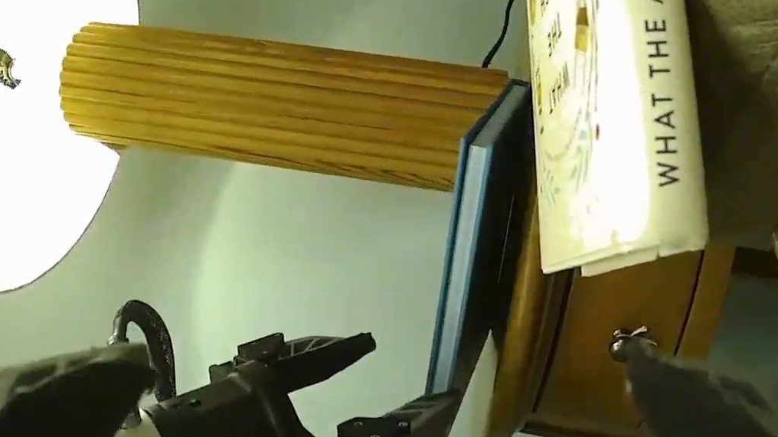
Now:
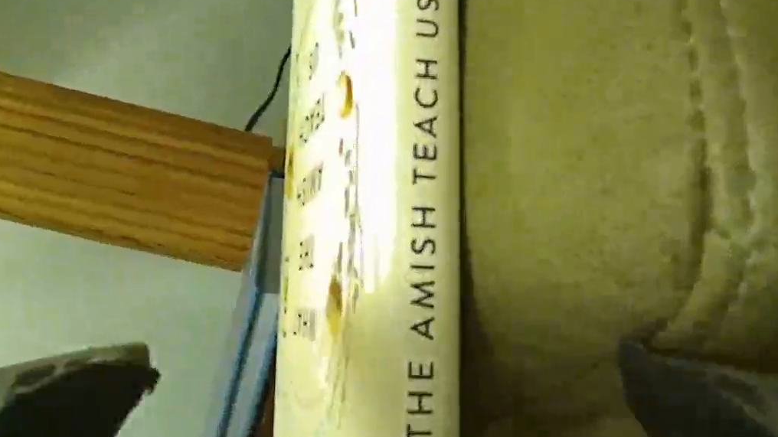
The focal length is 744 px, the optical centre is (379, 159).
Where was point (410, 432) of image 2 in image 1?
[652, 71]
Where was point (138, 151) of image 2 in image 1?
[388, 90]
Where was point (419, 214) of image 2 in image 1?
out of view
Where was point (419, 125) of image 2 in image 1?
out of view
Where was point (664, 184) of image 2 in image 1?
out of view
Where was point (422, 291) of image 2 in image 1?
out of view
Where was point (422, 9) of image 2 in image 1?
out of view
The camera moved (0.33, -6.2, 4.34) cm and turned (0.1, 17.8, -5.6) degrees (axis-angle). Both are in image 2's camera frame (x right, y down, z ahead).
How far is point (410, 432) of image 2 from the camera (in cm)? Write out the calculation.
In image 1: (652, 71)
Lens distortion: small
With the camera's turn undone = (652, 71) rotated by (-0.1, -17.8, 5.6) degrees = (416, 92)
Parallax in y = 92 - 432 = -340 px
Pixels from centre = 92 - 159 = -67 px
Depth = (focal length * move down - pixels from centre * move ahead) / parallax = (744 * (-6.2) - (-67) * 4.34) / (-340) = (-4612.8 - (-290.78)) / (-340) = -4322.02 / (-340) = 12.7 cm
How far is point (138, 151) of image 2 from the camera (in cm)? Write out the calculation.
In image 1: (388, 90)
Lens distortion: small
With the camera's turn undone = (388, 90) rotated by (-0.1, -17.8, 5.6) degrees = (158, 78)
Parallax in y = 78 - 151 = -73 px
Pixels from centre = 78 - 159 = -81 px
Depth = (focal length * move down - pixels from centre * move ahead) / parallax = (744 * (-6.2) - (-81) * 4.34) / (-73) = (-4612.8 - (-351.54)) / (-73) = -4261.26 / (-73) = 58.4 cm
